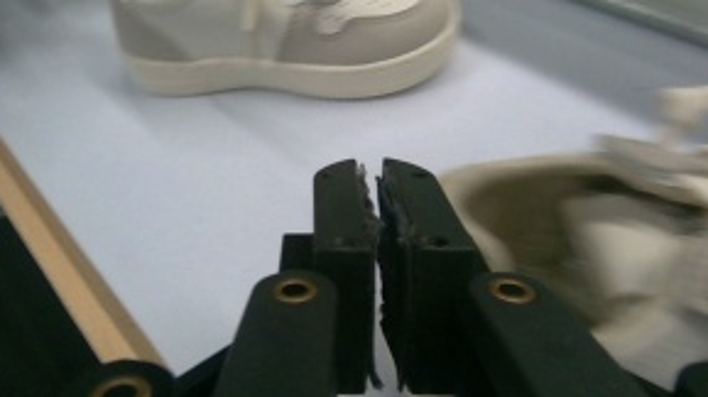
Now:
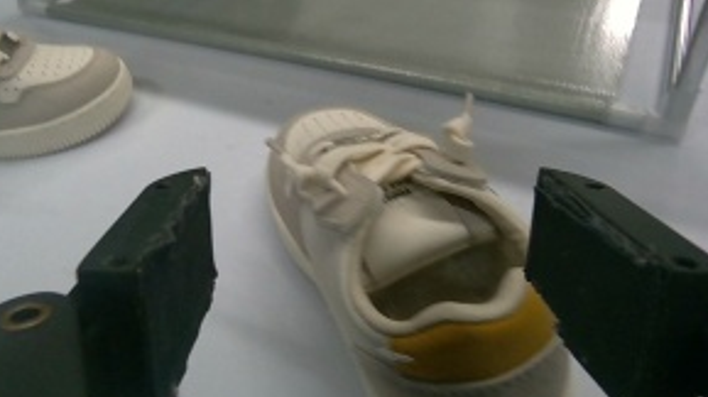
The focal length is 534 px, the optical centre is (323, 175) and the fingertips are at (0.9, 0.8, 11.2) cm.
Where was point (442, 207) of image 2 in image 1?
out of view
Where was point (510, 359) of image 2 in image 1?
out of view
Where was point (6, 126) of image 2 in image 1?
[314, 60]
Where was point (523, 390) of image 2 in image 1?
out of view
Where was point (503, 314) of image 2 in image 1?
out of view
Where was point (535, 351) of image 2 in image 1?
out of view
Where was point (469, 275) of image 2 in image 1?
out of view
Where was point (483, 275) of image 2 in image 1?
out of view
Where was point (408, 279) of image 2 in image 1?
out of view
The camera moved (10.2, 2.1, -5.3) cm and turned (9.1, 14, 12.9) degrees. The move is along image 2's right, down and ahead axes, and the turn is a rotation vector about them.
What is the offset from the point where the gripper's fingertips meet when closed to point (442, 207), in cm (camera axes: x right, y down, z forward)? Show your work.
Same point in image 1: out of view, so can't triangulate
Depth ≈ 16.3 cm
Right of the camera = (x - centre x) * depth / focal length = (442 - 323) * 16.3 / 534 = 3.6 cm
Down from the camera = (y - centre y) * depth / focal length = (207 - 175) * 16.3 / 534 = 1.0 cm
Offset = (right, down, depth) - fingertips = (3.6, 1.0, 16.3) - (0.9, 0.8, 11.2) = (2.7, 0.2, 5.1) cm
Is that point where the fingertips would close? no
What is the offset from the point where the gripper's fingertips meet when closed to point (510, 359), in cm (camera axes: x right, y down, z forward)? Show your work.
Same point in image 1: out of view, so can't triangulate
Depth ≈ 12.7 cm
Right of the camera = (x - centre x) * depth / focal length = (510 - 323) * 12.7 / 534 = 4.4 cm
Down from the camera = (y - centre y) * depth / focal length = (359 - 175) * 12.7 / 534 = 4.4 cm
Offset = (right, down, depth) - fingertips = (4.4, 4.4, 12.7) - (0.9, 0.8, 11.2) = (3.5, 3.6, 1.5) cm
Is that point where the fingertips would close? no
